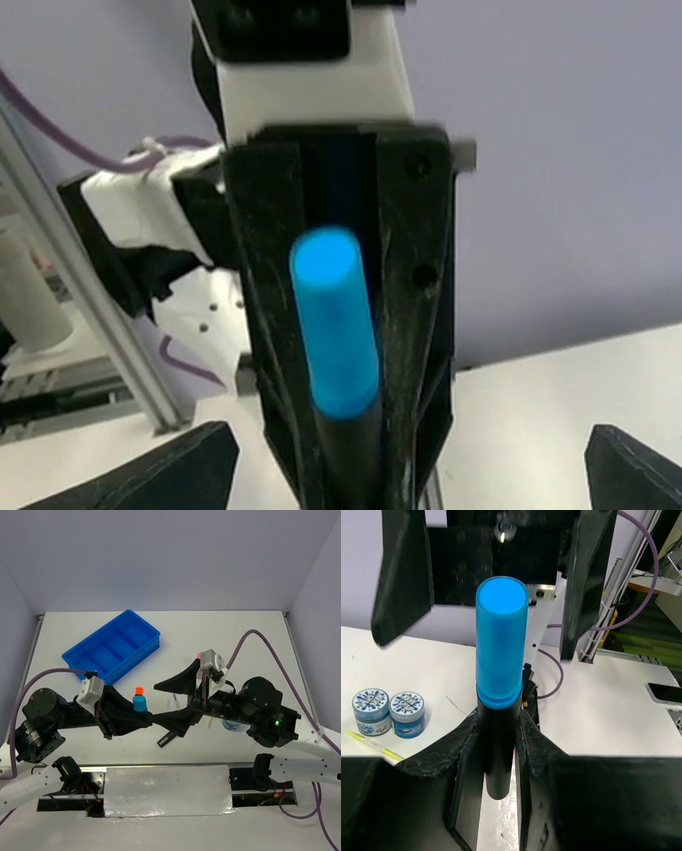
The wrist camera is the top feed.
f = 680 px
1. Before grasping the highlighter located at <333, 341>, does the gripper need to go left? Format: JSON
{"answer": true}
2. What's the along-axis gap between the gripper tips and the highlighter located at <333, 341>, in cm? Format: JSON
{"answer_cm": 1.1}
